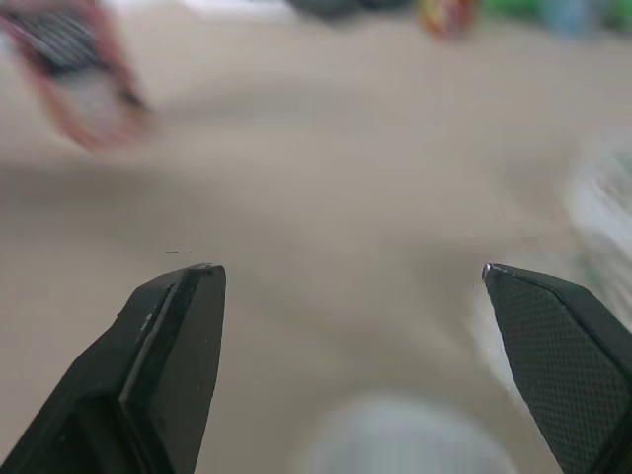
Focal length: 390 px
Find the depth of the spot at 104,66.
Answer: about 26 cm
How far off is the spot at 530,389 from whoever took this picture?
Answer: about 8 cm
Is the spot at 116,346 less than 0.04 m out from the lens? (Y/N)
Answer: N
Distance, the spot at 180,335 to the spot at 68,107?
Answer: about 28 cm
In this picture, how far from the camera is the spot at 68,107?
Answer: about 27 cm
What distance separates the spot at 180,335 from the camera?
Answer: about 7 cm
